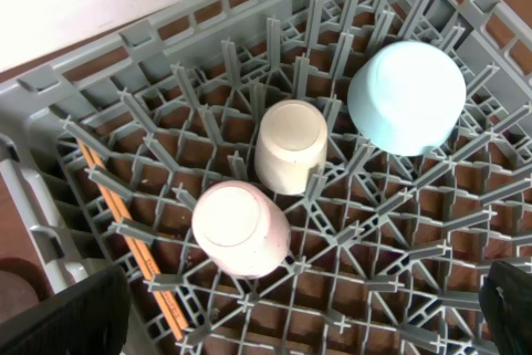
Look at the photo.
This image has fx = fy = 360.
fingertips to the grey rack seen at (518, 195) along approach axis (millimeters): 271
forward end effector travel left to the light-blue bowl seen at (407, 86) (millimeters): 265
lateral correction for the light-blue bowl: right
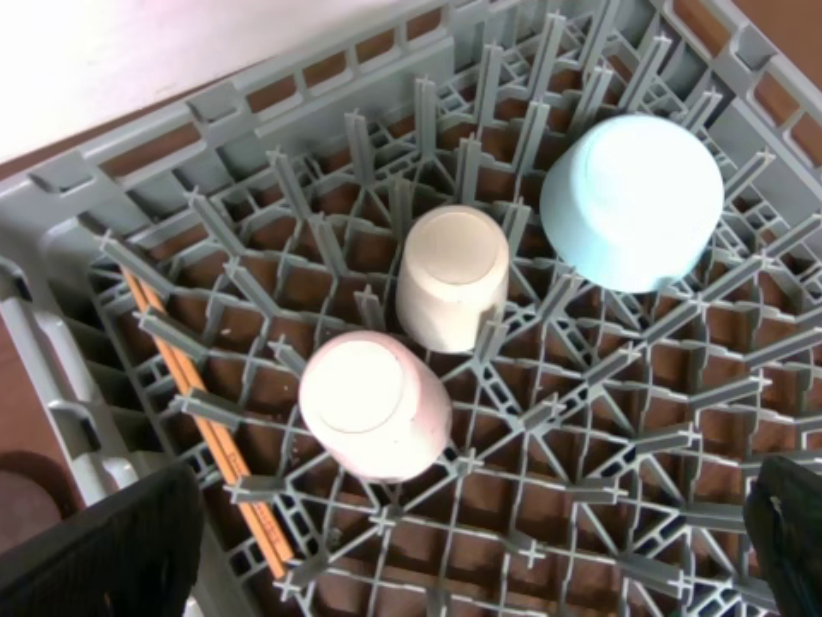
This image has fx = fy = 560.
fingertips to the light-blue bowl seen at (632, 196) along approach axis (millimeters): 261
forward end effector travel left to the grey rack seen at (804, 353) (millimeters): 271
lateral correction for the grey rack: right
